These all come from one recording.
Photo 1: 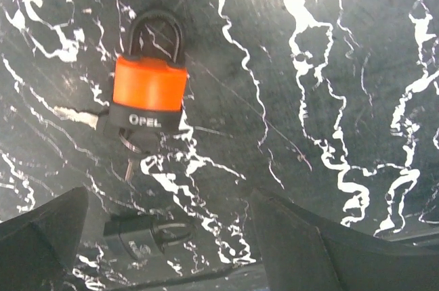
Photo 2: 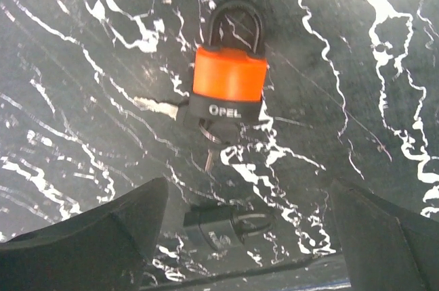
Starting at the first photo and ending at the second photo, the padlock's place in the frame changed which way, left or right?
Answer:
right
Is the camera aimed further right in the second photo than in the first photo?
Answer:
no
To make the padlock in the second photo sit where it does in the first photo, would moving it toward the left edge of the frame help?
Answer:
yes
